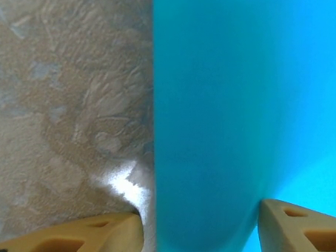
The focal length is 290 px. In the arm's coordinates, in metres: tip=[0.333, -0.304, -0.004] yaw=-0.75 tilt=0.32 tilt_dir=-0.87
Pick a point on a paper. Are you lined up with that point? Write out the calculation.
Paper: at (267, 65)
Going straight down, the gripper lands at: (191, 213)
Offset right in the image ≈ 0.019 m
Offset up in the image ≈ 0.049 m
Image right, in the arm's axes = (cos(yaw), sin(yaw)) = (cos(-0.75), sin(-0.75)) = (0.732, -0.682)
Image up, in the arm's axes = (-sin(yaw), cos(yaw)) = (0.682, 0.732)
Move = offset right · image right + offset up · image up = 0.019 · (0.732, -0.682) + 0.049 · (0.682, 0.732) = (0.047, 0.023) m
Goal = tip + move = (0.333, -0.304) + (0.047, 0.023) = (0.380, -0.281) m
Distance to move = √(0.047² + 0.023²) = 0.052 m
Lined up (within 0.02 m)? 0.052 ≥ 0.02, so no
